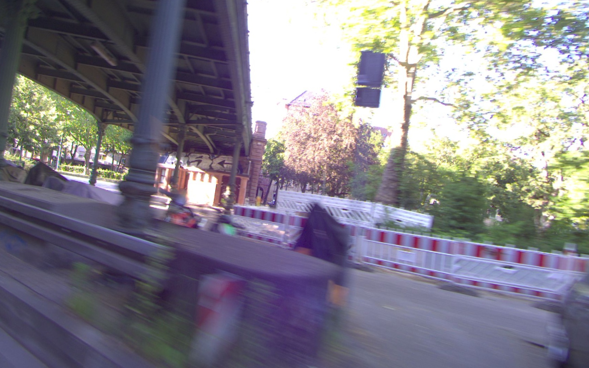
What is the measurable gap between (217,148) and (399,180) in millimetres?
23266

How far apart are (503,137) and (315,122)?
82.7 ft

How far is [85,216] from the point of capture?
3.93 m

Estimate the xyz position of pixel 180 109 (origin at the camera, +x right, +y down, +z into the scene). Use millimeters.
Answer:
(-6094, -3859, 18133)

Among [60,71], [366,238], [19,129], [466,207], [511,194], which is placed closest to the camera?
[366,238]

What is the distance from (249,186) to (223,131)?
5355mm

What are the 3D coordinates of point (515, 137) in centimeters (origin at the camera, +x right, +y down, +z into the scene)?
(2426, -493, 3856)

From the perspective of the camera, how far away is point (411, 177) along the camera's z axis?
15214 mm

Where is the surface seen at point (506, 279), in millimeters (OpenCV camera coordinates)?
(5945, 2578, 9778)

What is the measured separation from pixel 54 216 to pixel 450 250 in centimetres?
742

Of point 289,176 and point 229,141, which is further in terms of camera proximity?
point 289,176

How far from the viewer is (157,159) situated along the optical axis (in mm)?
3650

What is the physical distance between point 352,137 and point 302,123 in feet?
24.7

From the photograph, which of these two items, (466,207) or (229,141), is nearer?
(466,207)

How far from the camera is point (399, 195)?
14680 mm

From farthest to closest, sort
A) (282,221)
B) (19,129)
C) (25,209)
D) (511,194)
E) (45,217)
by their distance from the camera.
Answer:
(511,194) → (19,129) → (282,221) → (25,209) → (45,217)

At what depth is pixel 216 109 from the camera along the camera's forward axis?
59.8ft

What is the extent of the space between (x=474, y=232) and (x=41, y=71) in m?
20.1

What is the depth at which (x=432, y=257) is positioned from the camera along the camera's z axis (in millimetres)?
11088

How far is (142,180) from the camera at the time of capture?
3.53 m

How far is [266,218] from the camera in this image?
10360 mm

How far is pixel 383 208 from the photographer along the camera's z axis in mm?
12473
